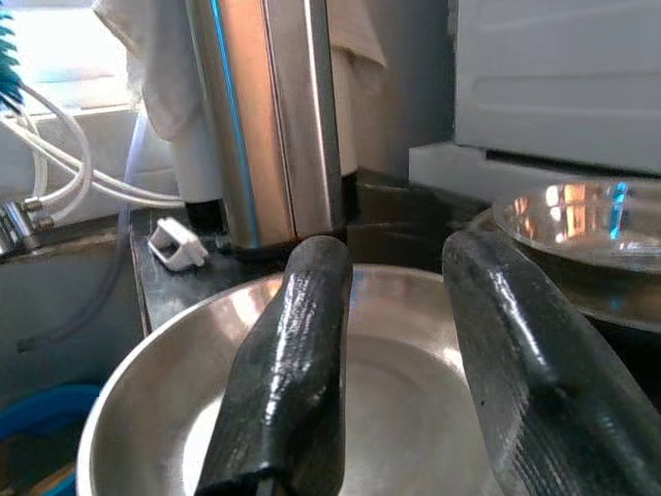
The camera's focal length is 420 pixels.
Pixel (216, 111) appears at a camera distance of 32 centimeters.
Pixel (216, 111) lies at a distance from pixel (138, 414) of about 22 centimeters.
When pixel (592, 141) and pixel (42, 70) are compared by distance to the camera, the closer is pixel (592, 141).
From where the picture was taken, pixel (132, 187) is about 45 centimeters away.
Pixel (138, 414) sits 18 centimeters from the camera.
